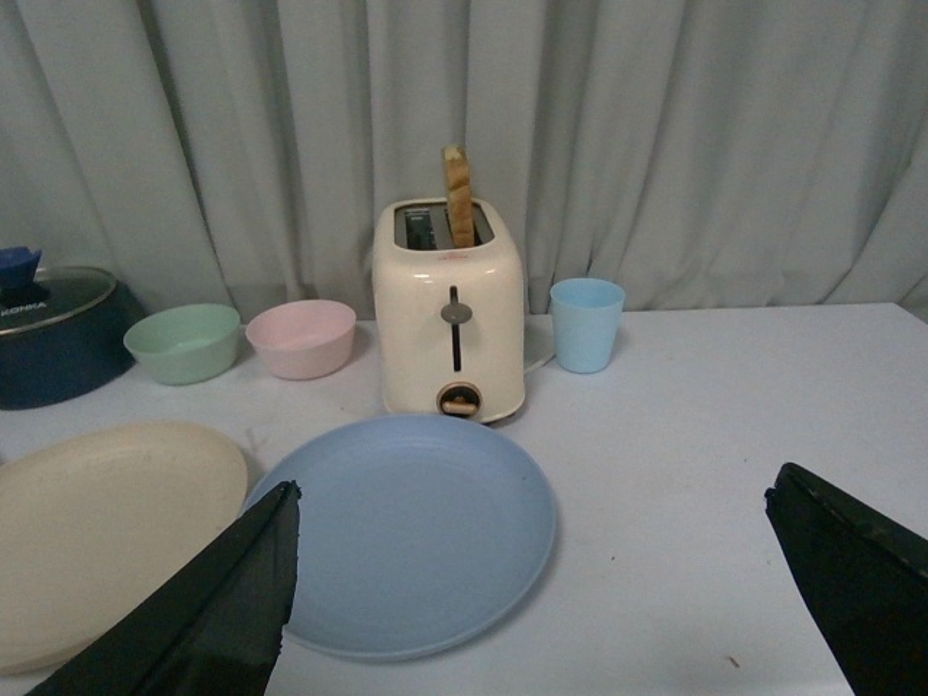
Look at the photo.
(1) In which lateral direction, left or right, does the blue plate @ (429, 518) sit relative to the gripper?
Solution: Left
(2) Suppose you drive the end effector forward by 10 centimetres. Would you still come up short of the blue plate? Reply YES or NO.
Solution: YES
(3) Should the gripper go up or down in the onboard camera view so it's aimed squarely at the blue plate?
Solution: Down
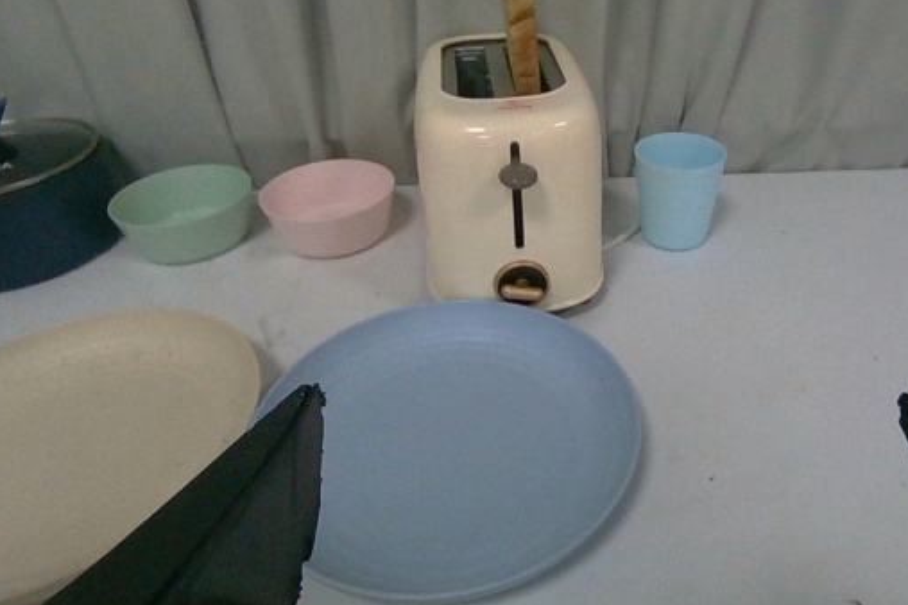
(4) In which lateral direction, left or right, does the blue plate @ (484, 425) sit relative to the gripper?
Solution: Left
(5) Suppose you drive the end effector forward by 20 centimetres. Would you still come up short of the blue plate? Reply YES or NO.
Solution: YES
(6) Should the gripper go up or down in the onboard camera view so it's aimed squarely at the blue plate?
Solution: Down
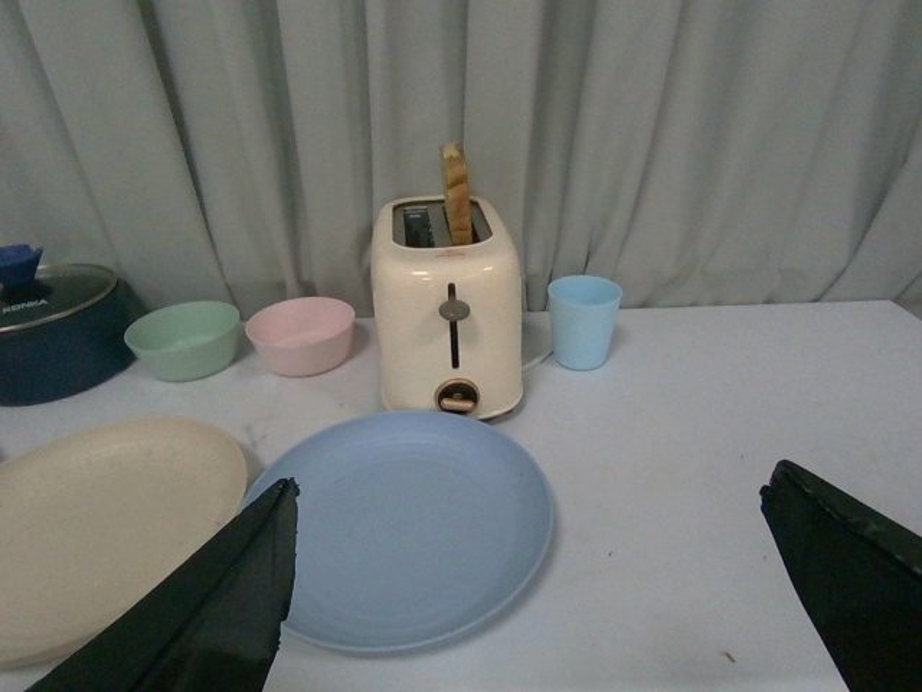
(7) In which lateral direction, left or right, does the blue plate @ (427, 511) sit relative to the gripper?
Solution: Left
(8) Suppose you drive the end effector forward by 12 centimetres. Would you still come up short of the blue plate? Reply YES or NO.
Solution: YES
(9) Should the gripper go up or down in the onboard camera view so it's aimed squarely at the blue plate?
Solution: Down
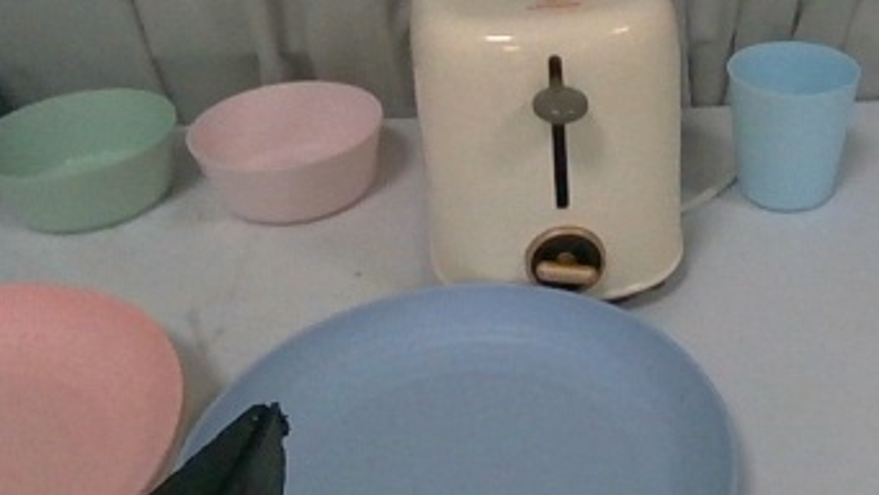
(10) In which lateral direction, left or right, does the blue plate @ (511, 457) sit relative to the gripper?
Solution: Left
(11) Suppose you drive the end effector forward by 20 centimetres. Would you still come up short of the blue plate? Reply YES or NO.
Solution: YES
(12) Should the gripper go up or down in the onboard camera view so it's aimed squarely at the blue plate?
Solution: Down
